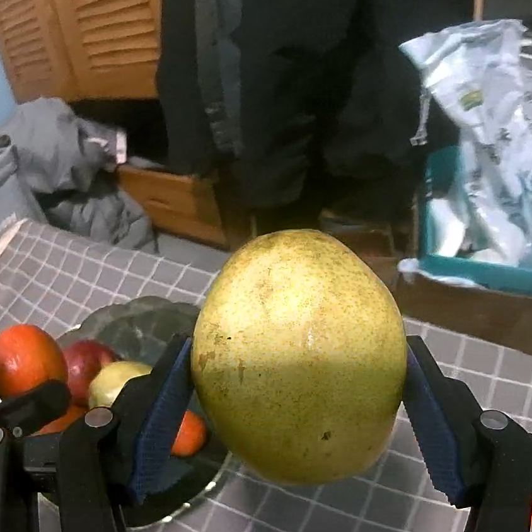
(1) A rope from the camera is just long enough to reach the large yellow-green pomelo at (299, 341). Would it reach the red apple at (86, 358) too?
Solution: no
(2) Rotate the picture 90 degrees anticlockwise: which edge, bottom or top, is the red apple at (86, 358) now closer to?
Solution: bottom
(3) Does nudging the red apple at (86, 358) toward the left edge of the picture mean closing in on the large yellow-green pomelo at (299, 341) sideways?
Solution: no
